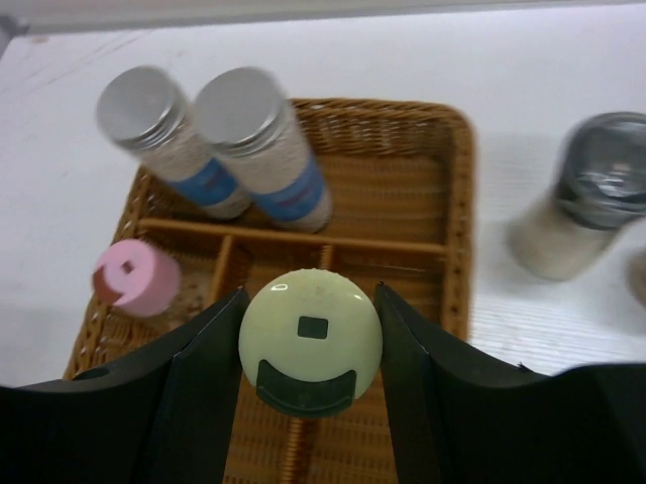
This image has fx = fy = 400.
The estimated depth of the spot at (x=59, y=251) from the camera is 43 cm.
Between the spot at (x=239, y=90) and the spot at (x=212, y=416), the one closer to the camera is the spot at (x=212, y=416).
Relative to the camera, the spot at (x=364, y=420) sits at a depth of 30 cm.
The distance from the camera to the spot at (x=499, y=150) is 36 cm.
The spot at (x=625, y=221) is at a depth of 21 cm.
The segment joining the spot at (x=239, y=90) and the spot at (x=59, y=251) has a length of 32 cm.
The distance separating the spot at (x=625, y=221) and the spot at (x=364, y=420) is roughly 22 cm.
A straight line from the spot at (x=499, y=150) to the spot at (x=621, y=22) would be 19 cm long.
